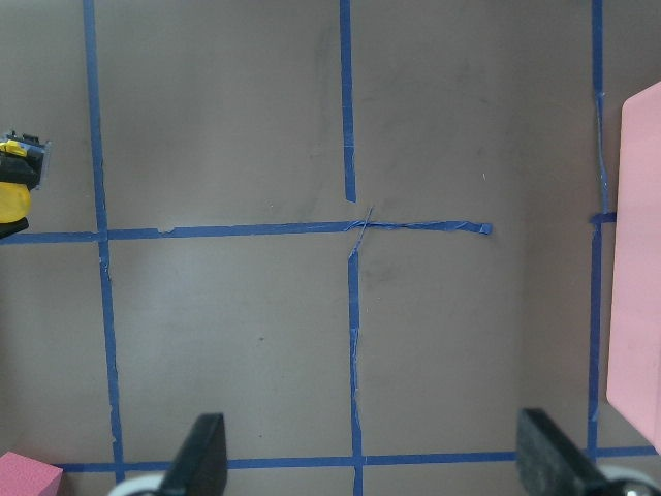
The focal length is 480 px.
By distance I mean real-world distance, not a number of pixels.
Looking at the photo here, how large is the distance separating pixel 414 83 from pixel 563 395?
1.108ft

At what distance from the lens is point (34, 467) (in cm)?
47.6

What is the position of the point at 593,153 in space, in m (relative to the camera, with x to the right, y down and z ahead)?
(0.247, -0.091, 0.453)

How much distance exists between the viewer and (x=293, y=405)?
0.480 meters

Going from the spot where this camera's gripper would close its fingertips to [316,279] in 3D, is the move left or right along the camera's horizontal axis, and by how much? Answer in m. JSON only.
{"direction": "left", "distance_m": 0.027}

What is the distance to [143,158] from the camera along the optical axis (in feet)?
1.508

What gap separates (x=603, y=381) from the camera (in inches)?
18.61

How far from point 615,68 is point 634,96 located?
36 millimetres

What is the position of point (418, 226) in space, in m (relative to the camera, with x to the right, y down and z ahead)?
(0.084, -0.022, 0.462)

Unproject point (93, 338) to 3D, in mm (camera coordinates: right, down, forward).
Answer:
(-237, 88, 477)

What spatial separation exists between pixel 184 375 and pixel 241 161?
219mm

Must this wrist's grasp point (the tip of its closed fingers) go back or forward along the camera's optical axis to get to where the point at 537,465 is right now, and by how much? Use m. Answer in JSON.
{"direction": "back", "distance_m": 0.030}

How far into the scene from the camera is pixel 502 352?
0.472 meters

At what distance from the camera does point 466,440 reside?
480 millimetres

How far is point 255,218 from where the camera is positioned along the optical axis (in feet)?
1.520

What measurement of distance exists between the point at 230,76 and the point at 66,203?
7.91 inches

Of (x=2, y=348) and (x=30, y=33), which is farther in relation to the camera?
(x=2, y=348)

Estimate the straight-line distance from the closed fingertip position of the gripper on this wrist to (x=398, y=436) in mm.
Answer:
350

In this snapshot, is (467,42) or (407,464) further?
(407,464)

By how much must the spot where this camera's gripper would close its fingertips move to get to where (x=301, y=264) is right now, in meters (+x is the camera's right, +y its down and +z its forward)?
(-0.042, -0.044, 0.306)

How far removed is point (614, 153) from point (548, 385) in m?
0.233

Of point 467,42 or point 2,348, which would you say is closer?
point 467,42

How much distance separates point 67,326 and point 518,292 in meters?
0.446

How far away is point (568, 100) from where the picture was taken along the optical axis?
449 mm

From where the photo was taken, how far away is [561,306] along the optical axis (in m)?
0.467
